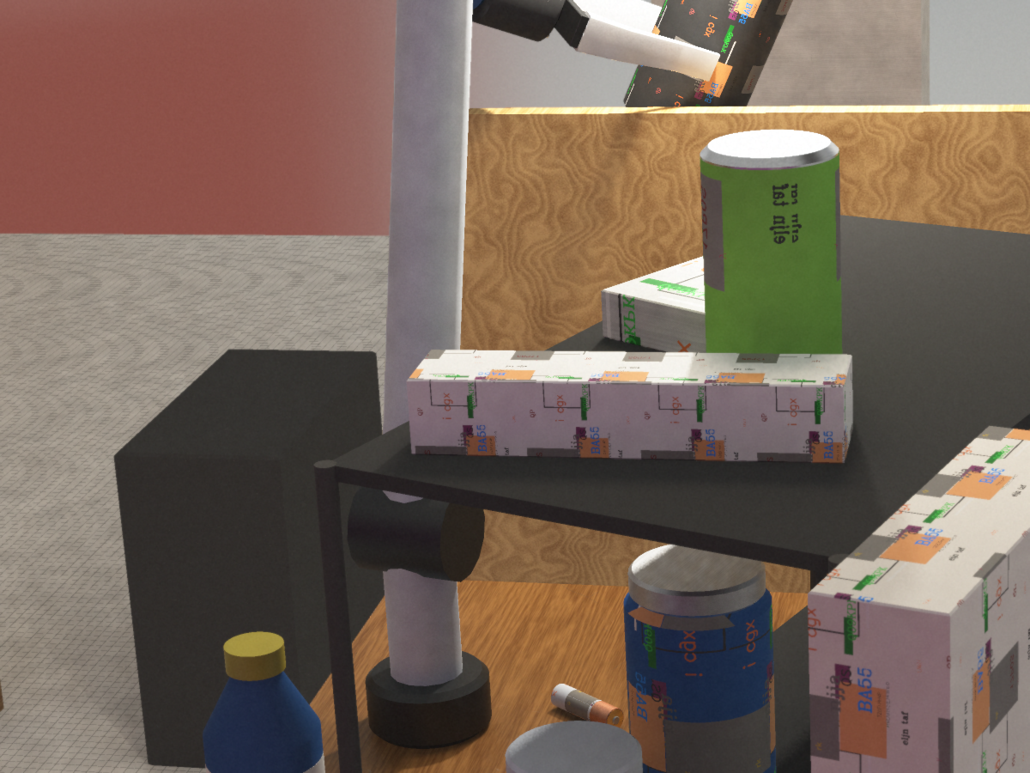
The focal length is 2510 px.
> Please tell me the depth of the spot at pixel <710, 411> as seen from the camera.
Options: 1129 millimetres | 1620 millimetres
1129 millimetres
> How far apart are the bottle at <261, 715> and the can at <772, 243> in real space, point to point?
Options: 579 millimetres | 982 millimetres | 342 millimetres
342 millimetres
> In terms of distance to the camera, which is greater: the spot at pixel <645, 620> or the box at <633, 405>?
Options: the box at <633, 405> | the spot at pixel <645, 620>
the spot at pixel <645, 620>
> Depth of the battery at <585, 706> from the viewer?
Options: 1483 millimetres | 3161 millimetres
1483 millimetres
